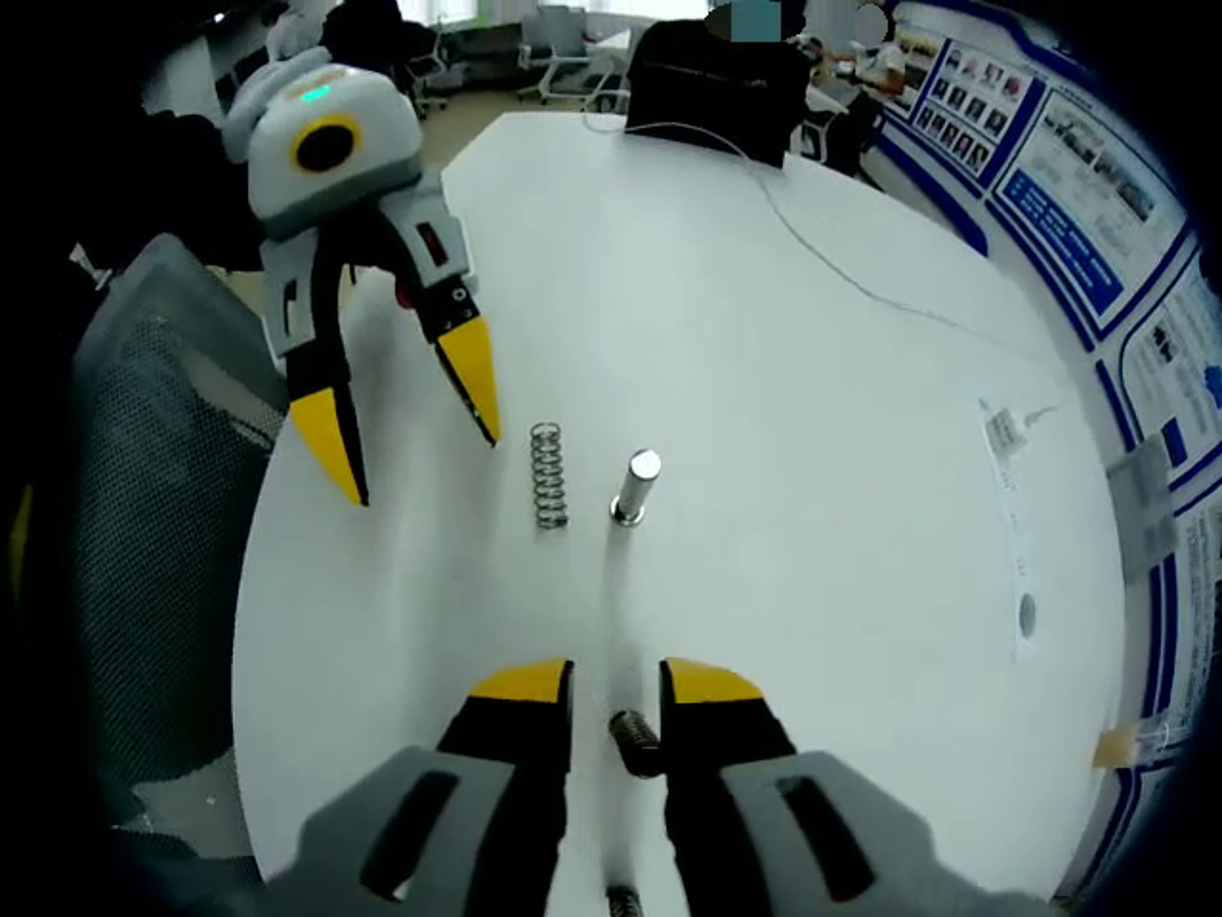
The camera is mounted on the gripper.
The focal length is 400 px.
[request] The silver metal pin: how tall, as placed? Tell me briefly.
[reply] It stands 58 mm high.
